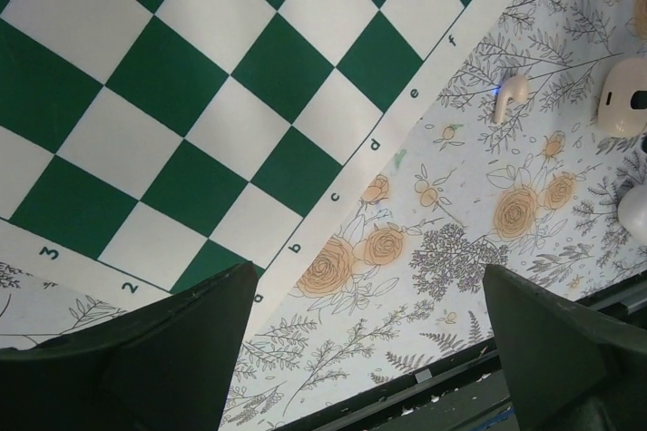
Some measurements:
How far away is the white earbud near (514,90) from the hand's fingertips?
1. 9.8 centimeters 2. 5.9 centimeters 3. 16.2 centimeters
3
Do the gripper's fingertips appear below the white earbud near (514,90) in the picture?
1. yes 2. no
1
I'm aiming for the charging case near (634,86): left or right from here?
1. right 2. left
1
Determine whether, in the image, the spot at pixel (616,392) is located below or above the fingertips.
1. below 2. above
1
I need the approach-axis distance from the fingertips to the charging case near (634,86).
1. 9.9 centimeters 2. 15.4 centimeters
2
